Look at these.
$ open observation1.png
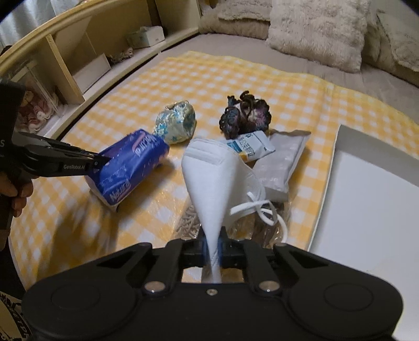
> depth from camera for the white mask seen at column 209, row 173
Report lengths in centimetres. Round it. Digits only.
13
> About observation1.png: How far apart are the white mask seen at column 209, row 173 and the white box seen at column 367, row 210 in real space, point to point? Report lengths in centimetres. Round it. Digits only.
23
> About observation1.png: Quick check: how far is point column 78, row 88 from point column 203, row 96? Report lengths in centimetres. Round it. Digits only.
35
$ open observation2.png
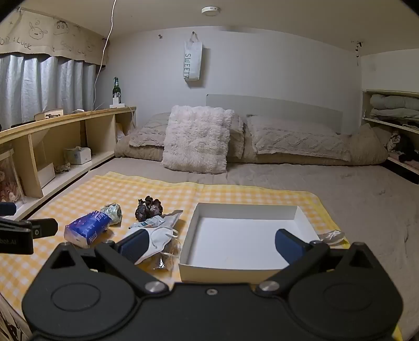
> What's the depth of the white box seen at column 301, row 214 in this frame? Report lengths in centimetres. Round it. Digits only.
53
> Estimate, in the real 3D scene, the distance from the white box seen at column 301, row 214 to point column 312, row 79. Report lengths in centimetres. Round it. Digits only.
128
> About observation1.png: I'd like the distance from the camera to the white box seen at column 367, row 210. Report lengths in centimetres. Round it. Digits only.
21
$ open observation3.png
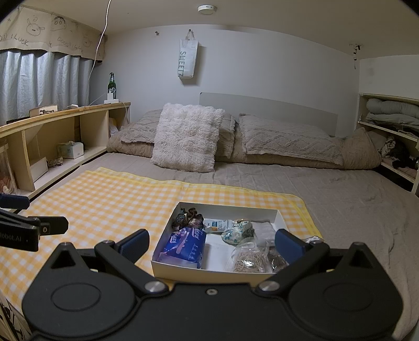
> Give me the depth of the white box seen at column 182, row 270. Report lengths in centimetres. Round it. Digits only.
35
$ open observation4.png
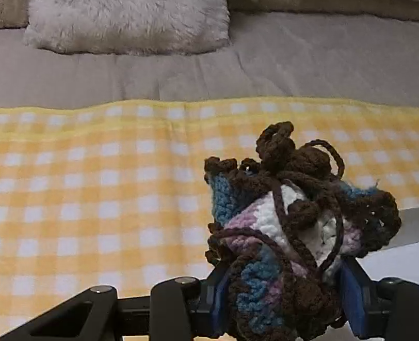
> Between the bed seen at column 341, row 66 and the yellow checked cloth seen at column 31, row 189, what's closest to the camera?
yellow checked cloth
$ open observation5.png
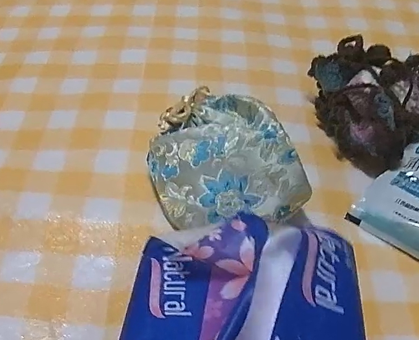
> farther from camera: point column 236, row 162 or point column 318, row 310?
point column 236, row 162
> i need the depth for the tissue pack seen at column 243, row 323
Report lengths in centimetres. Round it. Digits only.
15
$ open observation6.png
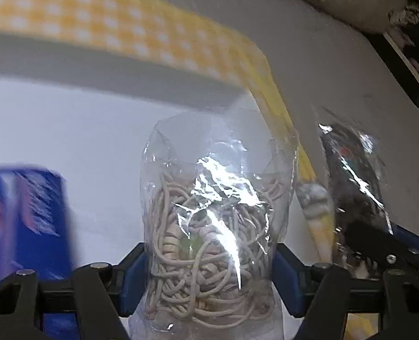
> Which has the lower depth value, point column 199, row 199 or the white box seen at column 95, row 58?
point column 199, row 199
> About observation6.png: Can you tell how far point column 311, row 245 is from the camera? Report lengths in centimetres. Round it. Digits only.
31
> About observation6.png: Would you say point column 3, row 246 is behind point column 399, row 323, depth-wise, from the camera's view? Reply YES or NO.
YES
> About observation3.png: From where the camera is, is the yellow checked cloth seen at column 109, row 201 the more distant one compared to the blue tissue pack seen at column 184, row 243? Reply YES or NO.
YES
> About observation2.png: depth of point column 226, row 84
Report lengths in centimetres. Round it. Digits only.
131
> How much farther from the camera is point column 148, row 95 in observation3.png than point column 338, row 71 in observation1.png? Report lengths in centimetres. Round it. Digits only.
91
